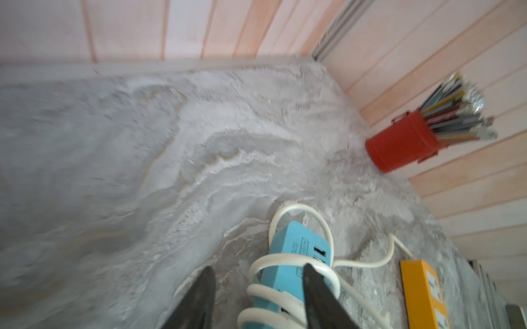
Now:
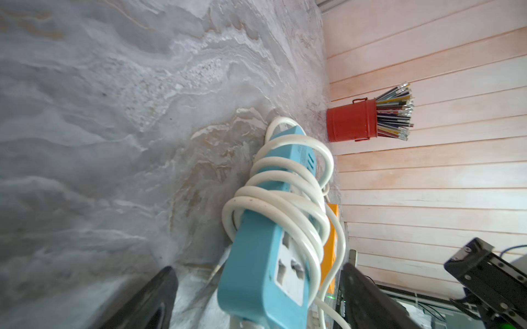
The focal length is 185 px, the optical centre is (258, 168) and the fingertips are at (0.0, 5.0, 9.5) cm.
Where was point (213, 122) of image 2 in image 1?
[197, 265]
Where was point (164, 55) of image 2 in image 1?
[140, 240]
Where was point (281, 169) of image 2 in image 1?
[262, 302]
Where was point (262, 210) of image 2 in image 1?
out of view
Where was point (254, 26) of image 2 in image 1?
[232, 145]
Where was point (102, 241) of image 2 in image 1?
out of view
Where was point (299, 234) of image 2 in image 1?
out of view
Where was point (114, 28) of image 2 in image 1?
[99, 250]
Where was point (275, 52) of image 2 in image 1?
[263, 146]
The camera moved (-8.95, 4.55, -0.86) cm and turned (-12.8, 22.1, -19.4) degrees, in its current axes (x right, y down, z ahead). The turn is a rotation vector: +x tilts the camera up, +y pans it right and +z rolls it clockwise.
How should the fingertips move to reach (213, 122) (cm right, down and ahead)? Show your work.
Same point in image 1: (197, 265)
Lens distortion: small
Corrected for the turn = (197, 265) rotated by (12.8, -22.1, 19.4) degrees = (82, 193)
Parallax in x = 82 − 213 = -131 px
Pixels from centre = 82 − 258 = -176 px
Depth = (focal length × move right − pixels from centre × move ahead) ÷ parallax = (185 × (-8.95) − (-176) × (-0.86)) ÷ (-131) = (-1655.75 − 151.36) ÷ (-131) = -1807.11 ÷ (-131) = 13.8 cm
Right of the camera ≈ -3.4 cm
Down from the camera ≈ -3.2 cm
From the fingertips = (right, down, depth) − fingertips = (-3.4, -3.2, 13.8) − (0.0, 5.0, 9.5) = (-3.4, -8.2, 4.3) cm
If I closed now, would that point be between the fingertips? no
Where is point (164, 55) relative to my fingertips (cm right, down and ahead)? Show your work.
Same point in image 1: (140, 240)
Lens distortion: small
Corrected for the turn = (140, 240) rotated by (12.8, -22.1, 19.4) degrees = (-12, 143)
Parallax in x = -12 − 164 = -176 px
Pixels from centre = -12 − 258 = -270 px
Depth = (focal length × move right − pixels from centre × move ahead) ÷ parallax = (185 × (-8.95) − (-270) × (-0.86)) ÷ (-176) = (-1655.75 − 232.2) ÷ (-176) = -1887.95 ÷ (-176) = 10.7 cm
Right of the camera ≈ -5.5 cm
Down from the camera ≈ -6.2 cm
From the fingertips = (right, down, depth) − fingertips = (-5.5, -6.2, 10.7) − (0.0, 5.0, 9.5) = (-5.5, -11.2, 1.2) cm
If I closed now, would that point be between the fingertips? no
